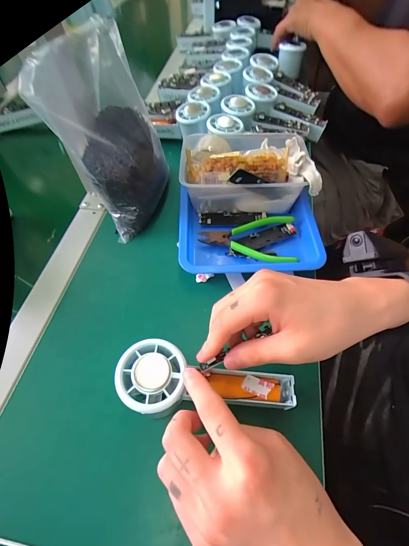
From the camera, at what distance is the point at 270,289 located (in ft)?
0.661

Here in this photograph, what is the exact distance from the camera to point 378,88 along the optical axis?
43.2cm

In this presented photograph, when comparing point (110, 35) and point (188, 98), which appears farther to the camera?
point (188, 98)

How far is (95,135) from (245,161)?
0.565 ft

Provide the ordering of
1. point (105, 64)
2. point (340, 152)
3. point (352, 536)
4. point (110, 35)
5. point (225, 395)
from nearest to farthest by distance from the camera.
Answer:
point (352, 536)
point (225, 395)
point (110, 35)
point (105, 64)
point (340, 152)

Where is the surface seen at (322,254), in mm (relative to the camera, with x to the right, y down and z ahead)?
(137, -21, 322)

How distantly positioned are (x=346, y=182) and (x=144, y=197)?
533 millimetres

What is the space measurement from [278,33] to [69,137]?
56.0 centimetres

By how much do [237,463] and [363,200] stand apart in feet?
2.128

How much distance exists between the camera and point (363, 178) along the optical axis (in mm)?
656

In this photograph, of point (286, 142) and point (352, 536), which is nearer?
point (352, 536)

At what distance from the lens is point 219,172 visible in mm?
344

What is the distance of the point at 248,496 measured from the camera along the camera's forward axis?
151mm

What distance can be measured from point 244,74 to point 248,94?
8.3cm

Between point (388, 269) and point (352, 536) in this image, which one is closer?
point (352, 536)

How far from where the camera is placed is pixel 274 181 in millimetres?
354

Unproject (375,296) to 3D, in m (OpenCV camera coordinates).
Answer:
(0.134, 0.018, 0.216)

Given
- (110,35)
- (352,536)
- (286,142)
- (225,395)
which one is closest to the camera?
(352,536)

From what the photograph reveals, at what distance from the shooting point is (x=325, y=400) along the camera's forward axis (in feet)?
1.033

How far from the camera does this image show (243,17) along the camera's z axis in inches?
24.14

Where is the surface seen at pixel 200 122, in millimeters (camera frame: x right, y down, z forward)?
(-7, -236, 433)

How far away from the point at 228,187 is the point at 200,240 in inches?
2.94

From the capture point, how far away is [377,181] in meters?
0.619
